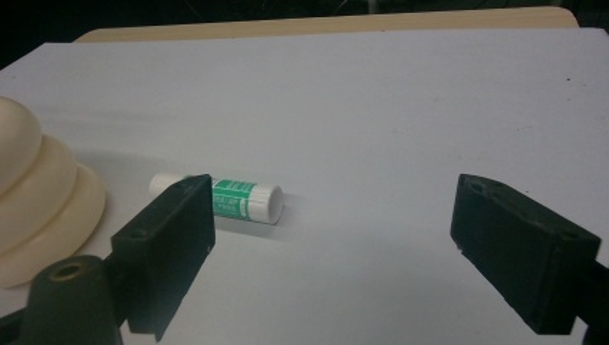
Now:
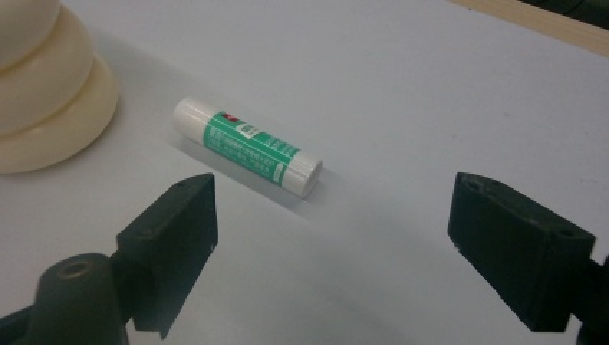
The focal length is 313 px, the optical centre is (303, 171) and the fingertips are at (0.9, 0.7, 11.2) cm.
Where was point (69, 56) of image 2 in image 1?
[55, 169]
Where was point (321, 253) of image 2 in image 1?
[299, 266]
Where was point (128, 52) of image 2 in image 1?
[109, 156]
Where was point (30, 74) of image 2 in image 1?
[25, 191]
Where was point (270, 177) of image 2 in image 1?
[238, 214]
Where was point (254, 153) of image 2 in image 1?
[220, 198]
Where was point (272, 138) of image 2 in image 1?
[231, 182]
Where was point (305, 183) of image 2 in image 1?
[267, 208]
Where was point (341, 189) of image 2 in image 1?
[307, 208]
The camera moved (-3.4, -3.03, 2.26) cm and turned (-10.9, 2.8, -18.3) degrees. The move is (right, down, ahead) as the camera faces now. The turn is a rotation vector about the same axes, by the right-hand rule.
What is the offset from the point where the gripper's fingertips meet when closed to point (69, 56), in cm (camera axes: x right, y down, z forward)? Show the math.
Match in image 1: (55, 169)
Lens distortion: small
With the camera's turn undone = (55, 169) rotated by (10.9, -2.8, 18.3) degrees = (41, 20)
Parallax in y = 20 - 56 = -36 px
Pixels from centre = 20 - 171 = -151 px
Depth = (focal length * move down - pixels from centre * move ahead) / parallax = (313 * (-3.03) - (-151) * 2.26) / (-36) = (-948.39 - (-341.26)) / (-36) = -607.13 / (-36) = 16.9 cm
Right of the camera ≈ -12.8 cm
Down from the camera ≈ -6.3 cm
From the fingertips = (right, down, depth) - fingertips = (-12.8, -6.3, 16.9) - (0.9, 0.7, 11.2) = (-13.7, -7.0, 5.7) cm
Would the fingertips close on that exact spot? no
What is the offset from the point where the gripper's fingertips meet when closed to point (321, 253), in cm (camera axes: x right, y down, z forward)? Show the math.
Match in image 1: (299, 266)
Lens distortion: small
With the camera's turn undone = (299, 266) rotated by (10.9, -2.8, 18.3) degrees = (265, 197)
Parallax in x = 265 - 321 = -56 px
Pixels from centre = 265 - 303 = -38 px
Depth = (focal length * move right - pixels from centre * move ahead) / parallax = (313 * (-3.4) - (-38) * 2.26) / (-56) = (-1064.2 - (-85.88)) / (-56) = -978.32 / (-56) = 17.5 cm
Right of the camera = (x - centre x) * depth / focal length = (321 - 303) * 17.5 / 313 = 1.0 cm
Down from the camera = (y - centre y) * depth / focal length = (253 - 171) * 17.5 / 313 = 4.6 cm
From the fingertips = (right, down, depth) - fingertips = (1.0, 4.6, 17.5) - (0.9, 0.7, 11.2) = (0.1, 3.9, 6.3) cm
Would the fingertips close on that exact spot? no
